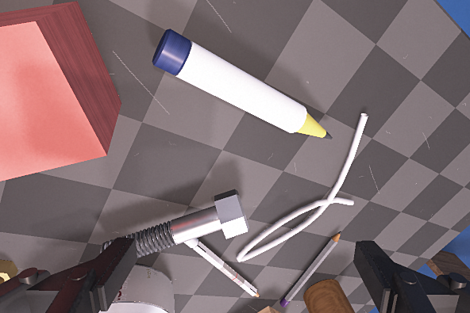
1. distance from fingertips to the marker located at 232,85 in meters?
0.071
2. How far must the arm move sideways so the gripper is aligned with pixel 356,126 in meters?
right: 0.072
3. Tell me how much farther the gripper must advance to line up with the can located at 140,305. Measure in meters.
0.049
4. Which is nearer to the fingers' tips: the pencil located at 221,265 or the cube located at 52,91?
cube
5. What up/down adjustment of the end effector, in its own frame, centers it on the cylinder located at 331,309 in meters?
down: 0.156
